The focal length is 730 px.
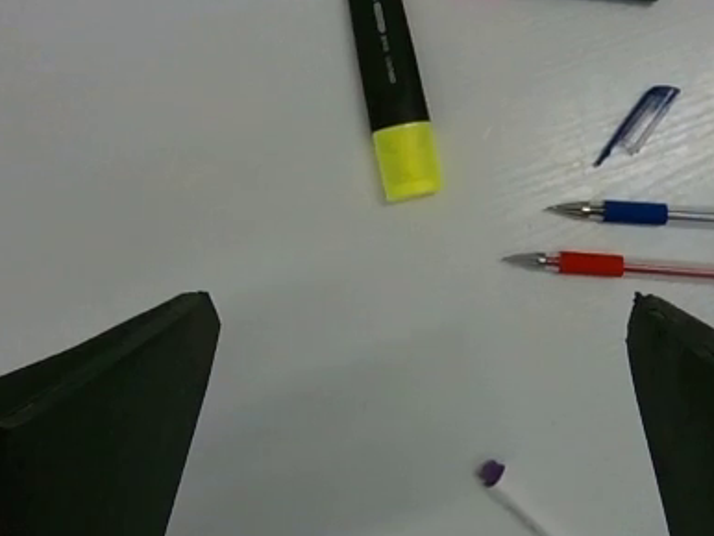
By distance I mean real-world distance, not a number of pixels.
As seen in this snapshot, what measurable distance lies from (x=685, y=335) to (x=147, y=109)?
29.7 centimetres

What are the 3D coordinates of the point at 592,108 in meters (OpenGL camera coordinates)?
(0.110, 0.075, -0.324)

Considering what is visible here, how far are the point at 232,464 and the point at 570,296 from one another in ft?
0.577

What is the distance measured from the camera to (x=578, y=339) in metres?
0.329

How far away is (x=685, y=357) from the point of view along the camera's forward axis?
109 mm

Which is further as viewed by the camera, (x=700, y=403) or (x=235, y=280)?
(x=235, y=280)

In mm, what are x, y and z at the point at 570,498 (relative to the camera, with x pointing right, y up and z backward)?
(99, -106, -332)

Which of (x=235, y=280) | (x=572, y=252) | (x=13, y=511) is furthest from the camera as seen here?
(x=235, y=280)

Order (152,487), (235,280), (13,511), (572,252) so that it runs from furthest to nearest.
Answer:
(235,280) > (572,252) > (152,487) > (13,511)

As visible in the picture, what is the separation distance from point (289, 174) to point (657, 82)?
17.8 cm

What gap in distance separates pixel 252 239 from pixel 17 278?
113 mm

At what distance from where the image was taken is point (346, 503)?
0.346 metres

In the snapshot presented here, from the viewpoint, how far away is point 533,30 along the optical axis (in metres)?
0.327

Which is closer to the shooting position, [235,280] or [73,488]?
[73,488]

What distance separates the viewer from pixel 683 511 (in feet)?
0.368

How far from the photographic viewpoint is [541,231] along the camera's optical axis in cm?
32.9

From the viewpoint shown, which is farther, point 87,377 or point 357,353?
point 357,353

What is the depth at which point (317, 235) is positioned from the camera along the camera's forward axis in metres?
0.344

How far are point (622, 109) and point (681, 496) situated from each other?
0.811ft

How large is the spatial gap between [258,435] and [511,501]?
0.121 m

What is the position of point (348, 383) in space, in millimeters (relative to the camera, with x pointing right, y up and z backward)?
(-3, -53, -344)

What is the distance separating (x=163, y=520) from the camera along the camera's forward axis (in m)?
0.134

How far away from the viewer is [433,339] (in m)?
0.338
